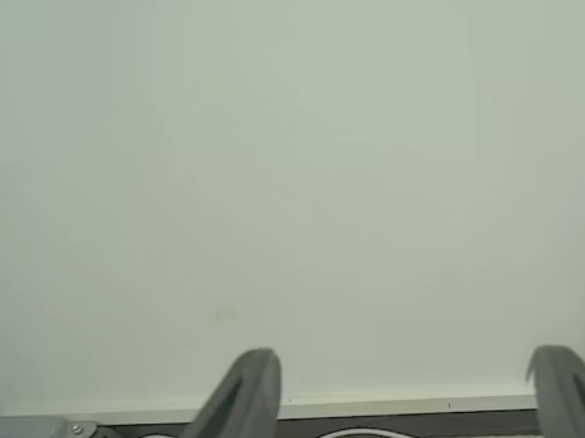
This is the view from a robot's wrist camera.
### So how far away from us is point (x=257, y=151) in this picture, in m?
0.623 m

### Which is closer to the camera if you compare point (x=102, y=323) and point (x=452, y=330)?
point (x=452, y=330)

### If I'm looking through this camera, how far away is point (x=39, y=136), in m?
0.673 m

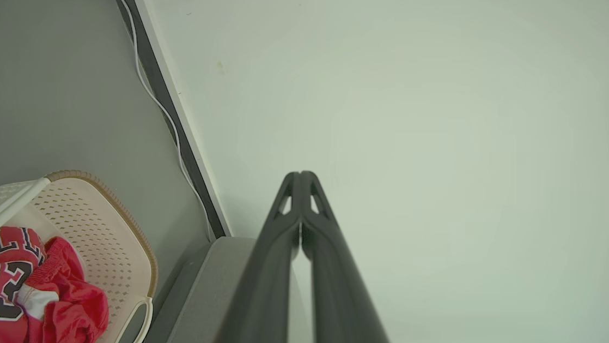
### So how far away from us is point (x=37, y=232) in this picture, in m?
0.356 m

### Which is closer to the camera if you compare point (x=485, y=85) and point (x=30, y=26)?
point (x=30, y=26)

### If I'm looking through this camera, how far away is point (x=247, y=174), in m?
0.743 m

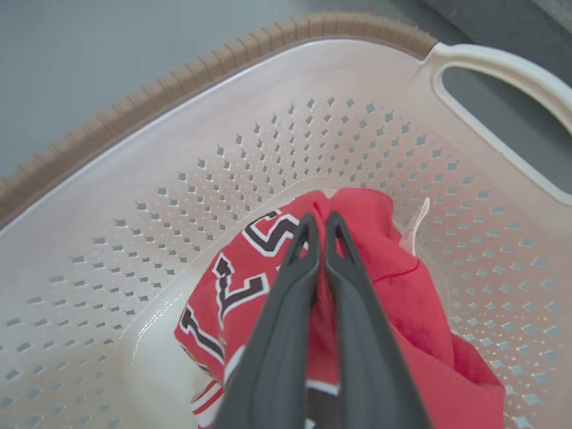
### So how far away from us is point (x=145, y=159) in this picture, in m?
0.145 m

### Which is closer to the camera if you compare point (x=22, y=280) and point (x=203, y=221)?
point (x=22, y=280)

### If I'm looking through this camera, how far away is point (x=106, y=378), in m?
0.177 m

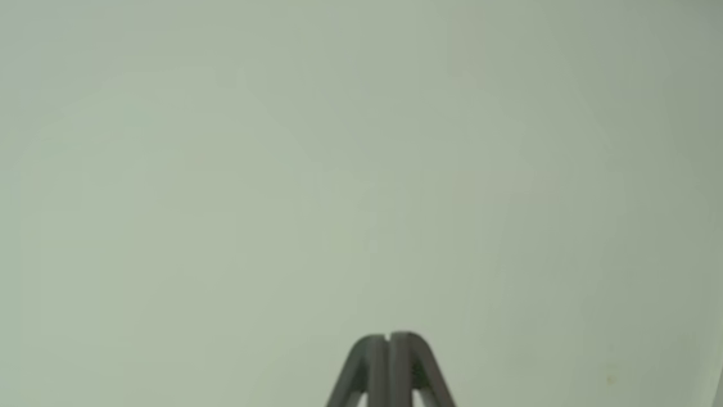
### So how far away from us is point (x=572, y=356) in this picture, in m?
0.700 m

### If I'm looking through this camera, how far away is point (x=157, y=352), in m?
0.669 m

